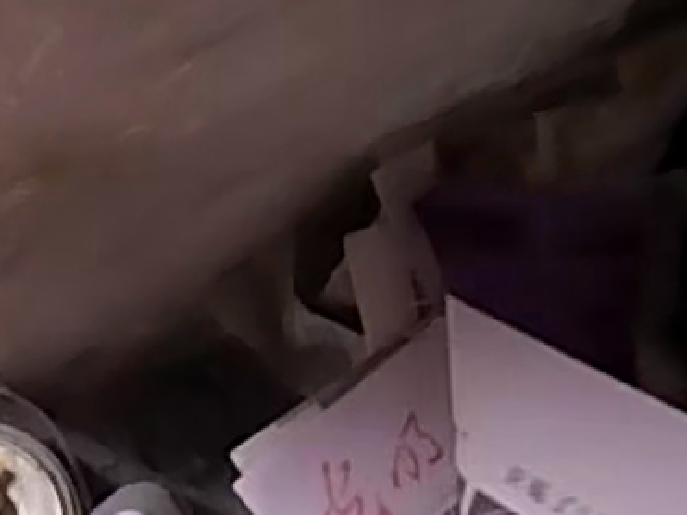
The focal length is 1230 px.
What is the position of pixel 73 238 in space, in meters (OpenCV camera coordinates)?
(-0.139, -0.010, 0.626)

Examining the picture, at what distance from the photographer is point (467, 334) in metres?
0.601

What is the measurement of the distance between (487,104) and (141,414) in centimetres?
50.2

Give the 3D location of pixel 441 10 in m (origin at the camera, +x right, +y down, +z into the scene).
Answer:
(0.042, -0.106, 0.534)

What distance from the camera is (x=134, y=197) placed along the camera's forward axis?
603 millimetres

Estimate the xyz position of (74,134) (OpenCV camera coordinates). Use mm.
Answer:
(-109, -50, 493)

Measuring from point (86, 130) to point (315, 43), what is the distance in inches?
3.95

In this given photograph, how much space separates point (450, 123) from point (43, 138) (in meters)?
0.254

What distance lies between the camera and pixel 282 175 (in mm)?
655

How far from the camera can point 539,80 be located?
26.26 inches

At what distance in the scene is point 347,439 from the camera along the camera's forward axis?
2.152ft

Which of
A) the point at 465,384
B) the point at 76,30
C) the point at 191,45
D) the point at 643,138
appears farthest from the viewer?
the point at 643,138

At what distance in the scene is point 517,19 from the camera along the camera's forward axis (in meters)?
0.585

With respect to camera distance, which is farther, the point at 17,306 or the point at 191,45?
the point at 17,306

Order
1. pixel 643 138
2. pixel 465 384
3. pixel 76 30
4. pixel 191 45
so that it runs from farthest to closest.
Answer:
1. pixel 643 138
2. pixel 465 384
3. pixel 191 45
4. pixel 76 30

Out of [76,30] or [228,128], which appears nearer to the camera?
[76,30]

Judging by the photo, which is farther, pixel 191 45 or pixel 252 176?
pixel 252 176

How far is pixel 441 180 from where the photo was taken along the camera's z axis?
2.225ft

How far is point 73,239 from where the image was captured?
62.9cm

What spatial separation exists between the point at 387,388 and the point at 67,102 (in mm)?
274

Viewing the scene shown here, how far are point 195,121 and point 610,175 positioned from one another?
26.4cm

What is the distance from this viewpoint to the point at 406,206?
67.6 cm

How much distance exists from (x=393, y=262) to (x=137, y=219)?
0.142 meters
